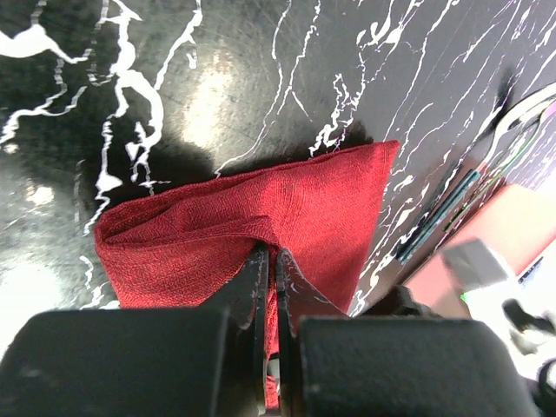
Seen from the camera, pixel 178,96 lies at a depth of 12 centimeters.
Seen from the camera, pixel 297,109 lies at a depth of 16 centimeters.
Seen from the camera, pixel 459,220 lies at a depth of 41 centimeters.
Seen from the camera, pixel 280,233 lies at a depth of 18 centimeters.
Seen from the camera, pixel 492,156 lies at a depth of 35 centimeters.
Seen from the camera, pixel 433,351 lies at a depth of 3 centimeters.
